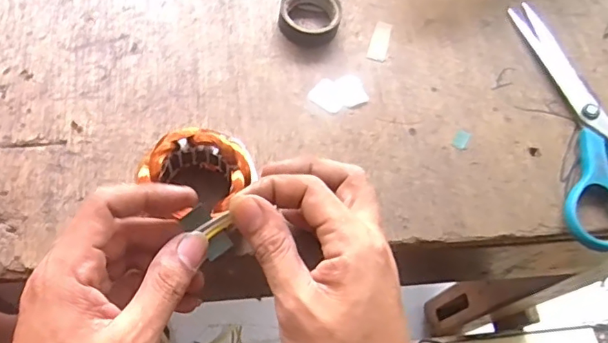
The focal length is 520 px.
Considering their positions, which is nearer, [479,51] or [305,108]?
[305,108]

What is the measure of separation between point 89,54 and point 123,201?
17.7 cm

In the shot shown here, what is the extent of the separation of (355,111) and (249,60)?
3.52 inches

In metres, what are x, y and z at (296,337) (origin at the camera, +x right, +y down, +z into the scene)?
(-0.004, 0.079, 0.249)

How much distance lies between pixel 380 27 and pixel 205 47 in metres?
0.141

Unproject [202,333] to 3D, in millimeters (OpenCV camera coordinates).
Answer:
(-185, 295, 928)

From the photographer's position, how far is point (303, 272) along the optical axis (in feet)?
0.858

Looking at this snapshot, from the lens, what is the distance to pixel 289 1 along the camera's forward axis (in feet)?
1.342

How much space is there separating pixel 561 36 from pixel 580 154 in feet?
0.367

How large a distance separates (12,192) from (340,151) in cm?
22.4

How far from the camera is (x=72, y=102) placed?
0.360 m

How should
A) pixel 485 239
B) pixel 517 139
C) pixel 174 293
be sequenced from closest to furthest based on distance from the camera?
pixel 174 293 → pixel 485 239 → pixel 517 139

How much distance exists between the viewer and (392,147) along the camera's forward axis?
0.380 meters

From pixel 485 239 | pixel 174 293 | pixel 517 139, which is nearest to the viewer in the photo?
pixel 174 293

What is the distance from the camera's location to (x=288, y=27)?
41.1 cm

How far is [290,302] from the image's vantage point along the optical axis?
25.0cm

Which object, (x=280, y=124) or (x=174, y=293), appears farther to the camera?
(x=280, y=124)

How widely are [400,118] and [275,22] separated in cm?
12.5

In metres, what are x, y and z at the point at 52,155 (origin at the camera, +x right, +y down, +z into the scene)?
(-0.171, -0.011, 0.340)

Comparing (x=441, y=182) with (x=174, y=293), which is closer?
(x=174, y=293)

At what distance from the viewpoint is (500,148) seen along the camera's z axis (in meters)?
0.393

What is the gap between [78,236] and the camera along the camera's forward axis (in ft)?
0.781

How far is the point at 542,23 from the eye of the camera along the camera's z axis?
45.2 cm
